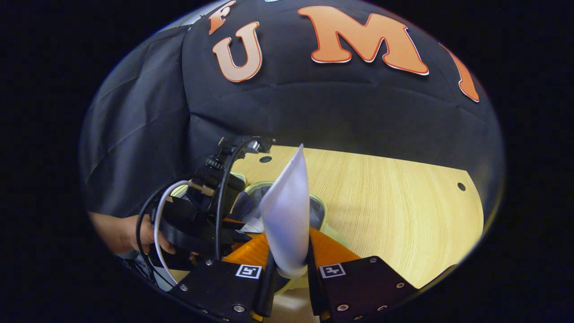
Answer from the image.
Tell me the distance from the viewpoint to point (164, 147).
54.7 cm
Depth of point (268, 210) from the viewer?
7.9 cm
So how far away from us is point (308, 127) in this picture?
52.0 cm
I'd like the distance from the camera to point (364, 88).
31.7 cm
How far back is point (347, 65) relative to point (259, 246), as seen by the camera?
18.2 cm
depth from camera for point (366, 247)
22.3 cm
